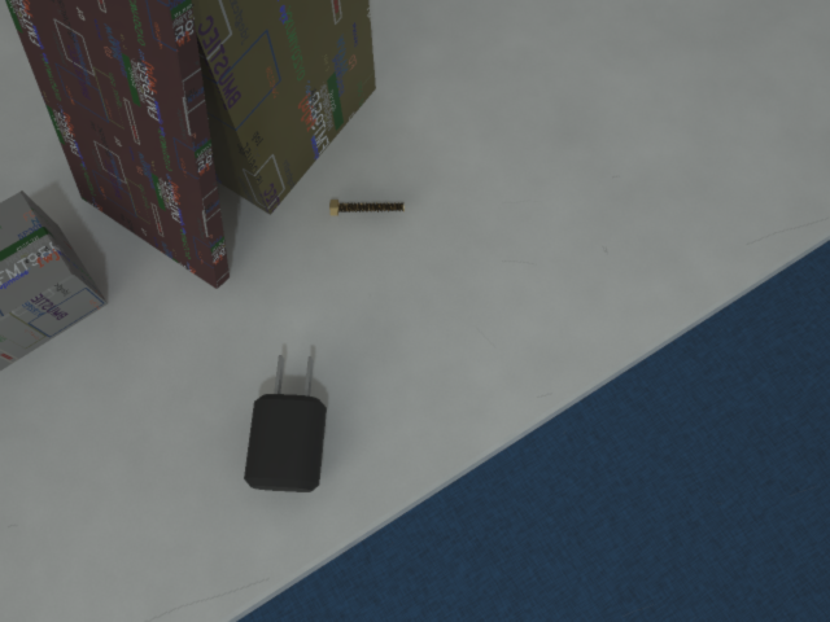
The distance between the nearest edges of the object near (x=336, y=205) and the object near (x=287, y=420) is 7.3 centimetres.
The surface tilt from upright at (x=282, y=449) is 90°.
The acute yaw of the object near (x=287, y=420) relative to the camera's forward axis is 3°.
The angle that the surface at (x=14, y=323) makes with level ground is 90°.
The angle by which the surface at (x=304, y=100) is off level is 90°.
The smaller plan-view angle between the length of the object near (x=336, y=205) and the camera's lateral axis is 1°.
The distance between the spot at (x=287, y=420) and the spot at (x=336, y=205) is 10.8 centimetres.
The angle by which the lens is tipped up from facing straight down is 20°.
